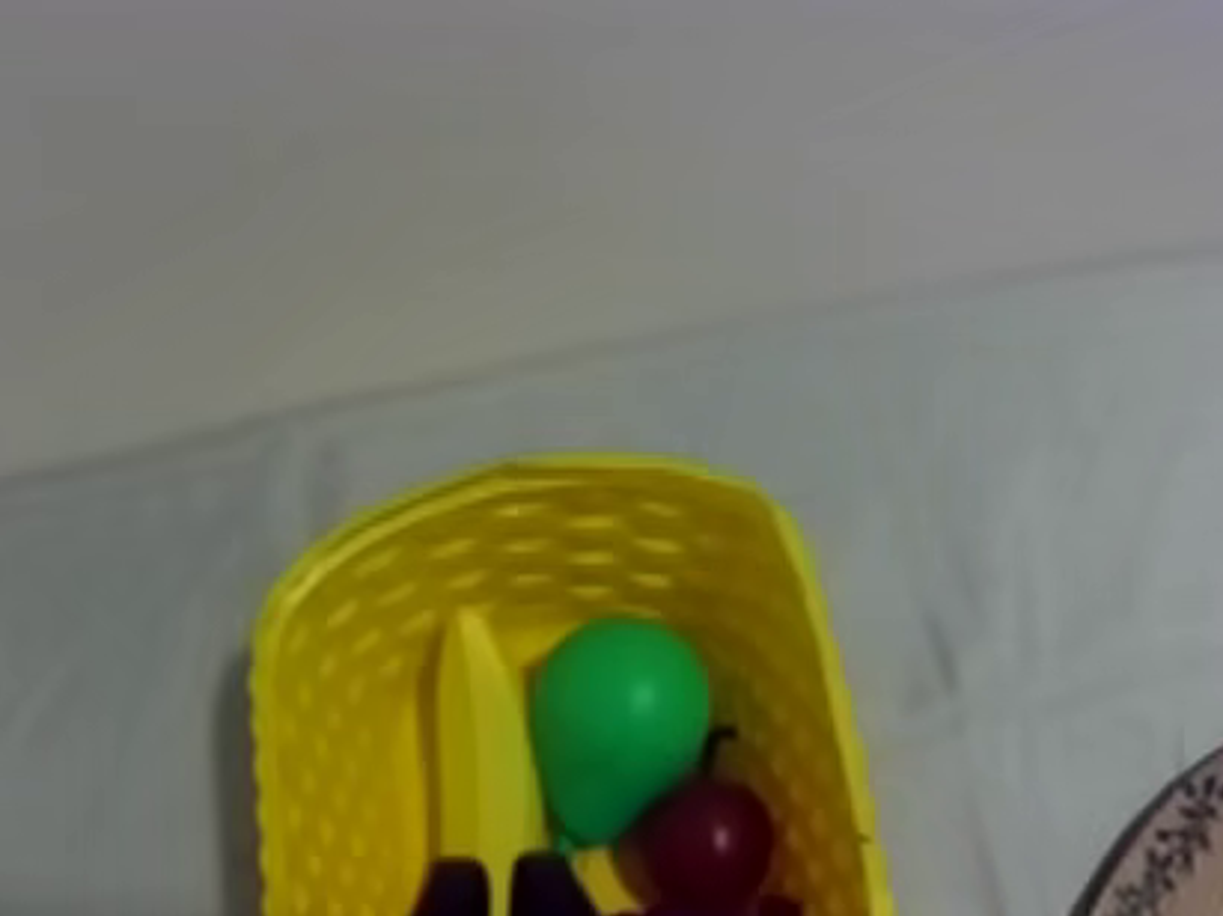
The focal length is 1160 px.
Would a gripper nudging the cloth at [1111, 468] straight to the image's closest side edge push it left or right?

Right.

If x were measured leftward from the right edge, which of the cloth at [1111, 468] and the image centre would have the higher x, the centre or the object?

The centre.

